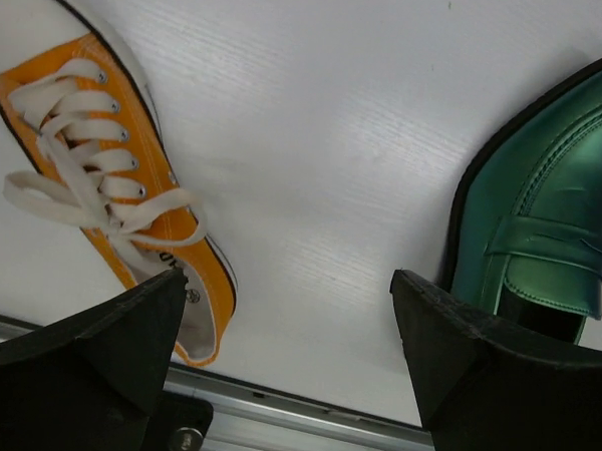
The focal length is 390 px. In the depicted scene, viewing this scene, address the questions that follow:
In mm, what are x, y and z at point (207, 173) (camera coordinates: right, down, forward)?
(-68, -37, 287)

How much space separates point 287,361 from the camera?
34.0 cm

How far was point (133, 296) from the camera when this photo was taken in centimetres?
11.4

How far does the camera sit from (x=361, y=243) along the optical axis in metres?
0.321

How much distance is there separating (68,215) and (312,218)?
168 mm

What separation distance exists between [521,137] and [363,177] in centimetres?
12.2

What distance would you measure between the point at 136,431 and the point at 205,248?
0.524ft

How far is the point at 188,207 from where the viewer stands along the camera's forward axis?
0.243 m

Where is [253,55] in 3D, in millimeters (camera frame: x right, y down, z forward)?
(-33, -117, 272)

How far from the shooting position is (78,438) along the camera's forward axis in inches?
3.15

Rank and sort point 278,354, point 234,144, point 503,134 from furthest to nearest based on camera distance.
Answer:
1. point 278,354
2. point 503,134
3. point 234,144

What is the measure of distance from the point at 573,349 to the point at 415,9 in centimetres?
27.6

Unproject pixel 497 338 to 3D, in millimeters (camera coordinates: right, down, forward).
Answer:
(41, 23, 80)

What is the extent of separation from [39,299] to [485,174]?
0.353 m

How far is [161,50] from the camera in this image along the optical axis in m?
0.261

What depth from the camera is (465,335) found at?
84mm

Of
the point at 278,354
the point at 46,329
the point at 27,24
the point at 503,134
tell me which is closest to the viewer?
the point at 46,329

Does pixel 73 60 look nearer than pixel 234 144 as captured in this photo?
Yes

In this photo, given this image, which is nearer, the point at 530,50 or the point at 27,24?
the point at 27,24

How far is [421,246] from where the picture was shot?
0.331 metres

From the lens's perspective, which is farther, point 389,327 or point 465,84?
point 389,327

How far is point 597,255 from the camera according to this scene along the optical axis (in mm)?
271

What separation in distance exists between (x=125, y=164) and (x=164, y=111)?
7.1cm
